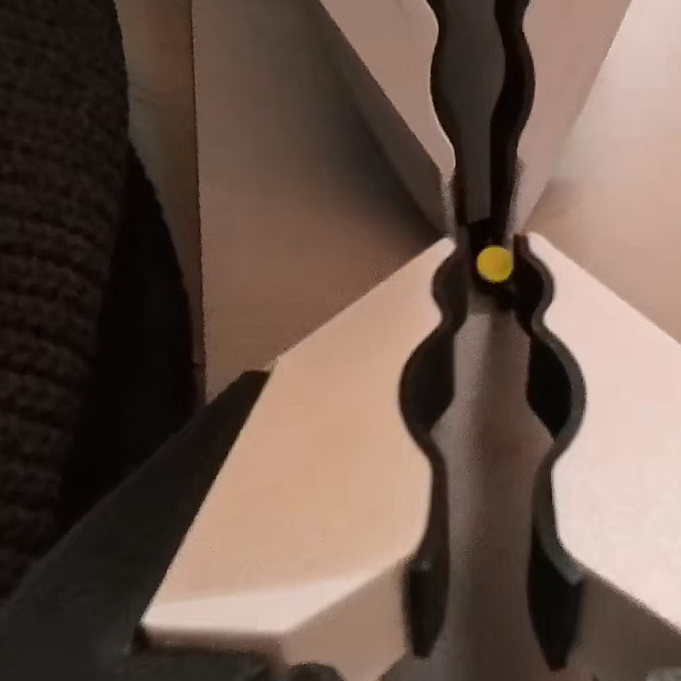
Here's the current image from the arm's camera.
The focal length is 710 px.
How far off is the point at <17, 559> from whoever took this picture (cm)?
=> 13.4 cm
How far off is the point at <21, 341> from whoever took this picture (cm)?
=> 13.8 cm
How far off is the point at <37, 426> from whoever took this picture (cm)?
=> 13.6 cm
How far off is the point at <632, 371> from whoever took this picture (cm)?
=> 8.9 cm
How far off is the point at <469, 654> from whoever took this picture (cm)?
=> 14.2 cm
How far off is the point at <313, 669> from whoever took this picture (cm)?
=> 6.4 cm
